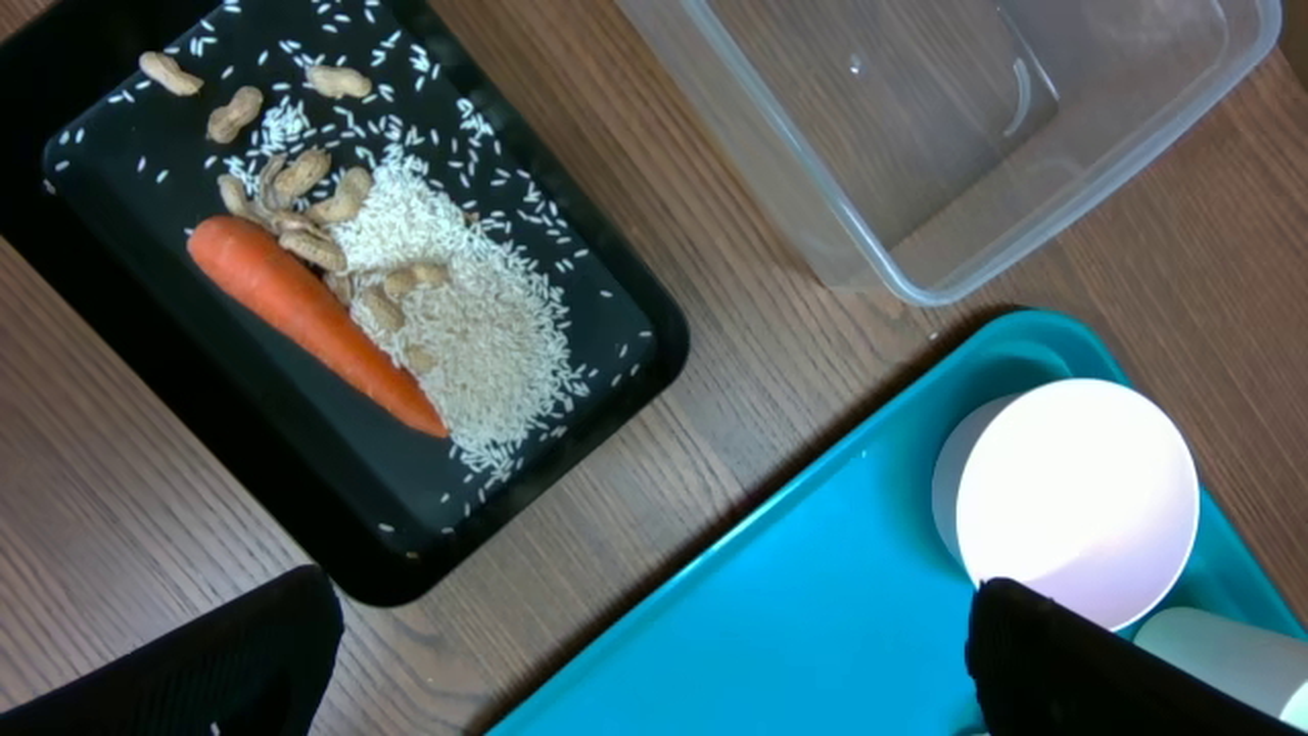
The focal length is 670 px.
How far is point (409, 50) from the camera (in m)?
0.304
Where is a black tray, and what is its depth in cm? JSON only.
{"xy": [238, 385], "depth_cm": 30.4}
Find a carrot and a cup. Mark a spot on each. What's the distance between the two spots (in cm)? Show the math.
Carrot: pixel (256, 272), depth ~ 27.9 cm
Cup: pixel (1065, 481), depth ~ 33.3 cm
Gap across the image ~ 38.9 cm
Depth gap = 33.3 - 27.9 = 5.4 cm
Straight-line distance = sqrt(gap across the image**2 + depth gap**2) = sqrt(38.9**2 + 5.4**2) = 39.3 cm
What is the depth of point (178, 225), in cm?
29.8
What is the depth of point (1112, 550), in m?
0.324
